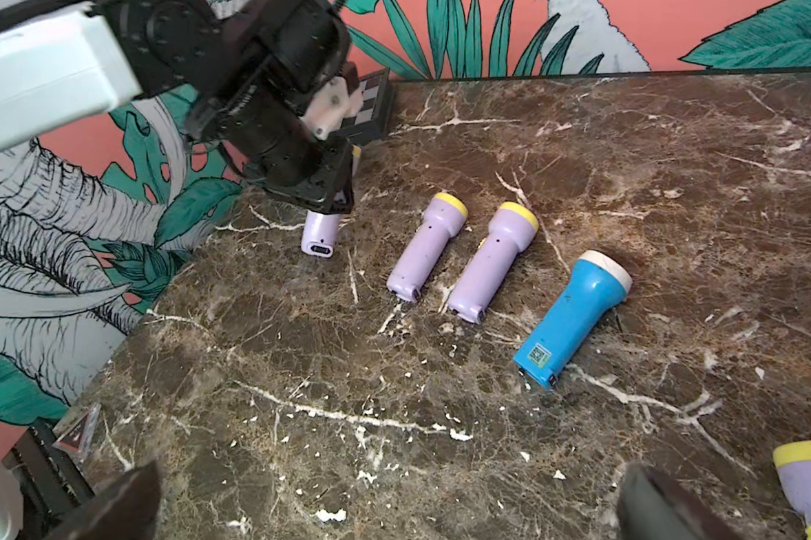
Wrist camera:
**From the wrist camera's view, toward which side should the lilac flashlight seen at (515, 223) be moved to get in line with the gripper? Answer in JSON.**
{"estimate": "left"}

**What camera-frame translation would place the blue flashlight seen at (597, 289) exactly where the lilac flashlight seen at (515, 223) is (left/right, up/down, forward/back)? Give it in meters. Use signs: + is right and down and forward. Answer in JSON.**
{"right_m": -0.049, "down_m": -0.053, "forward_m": 0.077}

